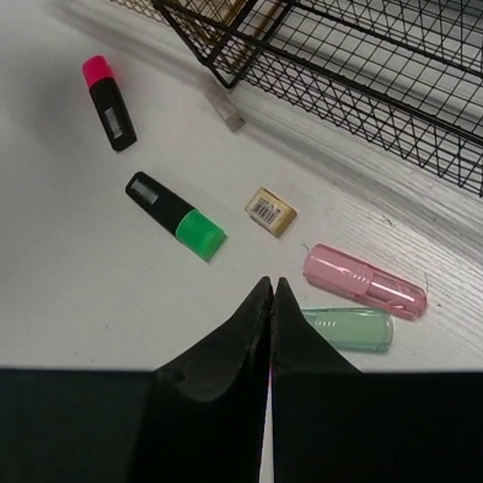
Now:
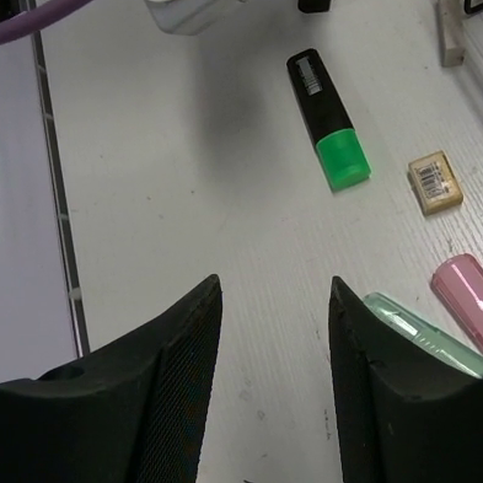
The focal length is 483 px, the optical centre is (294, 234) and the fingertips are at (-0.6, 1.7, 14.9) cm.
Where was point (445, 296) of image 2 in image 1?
[320, 283]
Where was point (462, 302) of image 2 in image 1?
[333, 279]
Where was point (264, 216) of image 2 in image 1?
[169, 309]
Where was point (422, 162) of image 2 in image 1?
[252, 203]
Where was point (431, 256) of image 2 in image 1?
[297, 261]
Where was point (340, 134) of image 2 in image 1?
[188, 217]
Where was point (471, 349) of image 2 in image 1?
[357, 307]
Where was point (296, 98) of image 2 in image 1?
[146, 211]
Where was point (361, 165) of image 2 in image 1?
[213, 229]
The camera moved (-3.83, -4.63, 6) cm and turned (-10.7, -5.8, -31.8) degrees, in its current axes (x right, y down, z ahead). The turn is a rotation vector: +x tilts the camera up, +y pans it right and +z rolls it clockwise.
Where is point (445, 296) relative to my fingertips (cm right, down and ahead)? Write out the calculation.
Match in image 1: (320, 283)
Lens distortion: small
Corrected for the turn = (320, 283) rotated by (10.7, 5.8, 31.8) degrees = (361, 217)
Shift in x = 361 - 445 = -84 px
Pixels from centre = 361 - 294 = 67 px
Depth = (focal length * move right - pixels from centre * move ahead) / shift = (483 * (-3.83) - 67 * 6) / (-84) = (-1849.89 - 402) / (-84) = -2251.89 / (-84) = 26.8 cm
Right of the camera = (x - centre x) * depth / focal length = (445 - 294) * 26.8 / 483 = 8.4 cm
Down from the camera = (y - centre y) * depth / focal length = (296 - 234) * 26.8 / 483 = 3.4 cm
From the fingertips = (right, down, depth) - fingertips = (8.4, 3.4, 26.8) - (-0.6, 1.7, 14.9) = (9.0, 1.7, 11.9) cm
Would the fingertips close on that exact spot? no
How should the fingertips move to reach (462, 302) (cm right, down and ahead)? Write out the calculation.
Match in image 1: (333, 279)
Lens distortion: small
Corrected for the turn = (333, 279) rotated by (10.7, 5.8, 31.8) degrees = (375, 220)
Shift in x = 375 - 462 = -87 px
Pixels from centre = 375 - 294 = 81 px
Depth = (focal length * move right - pixels from centre * move ahead) / shift = (483 * (-3.83) - 81 * 6) / (-87) = (-1849.89 - 486) / (-87) = -2335.89 / (-87) = 26.8 cm
Right of the camera = (x - centre x) * depth / focal length = (462 - 294) * 26.8 / 483 = 9.3 cm
Down from the camera = (y - centre y) * depth / focal length = (302 - 234) * 26.8 / 483 = 3.8 cm
From the fingertips = (right, down, depth) - fingertips = (9.3, 3.8, 26.8) - (-0.6, 1.7, 14.9) = (9.9, 2.1, 11.9) cm
Would the fingertips close on that exact spot? no
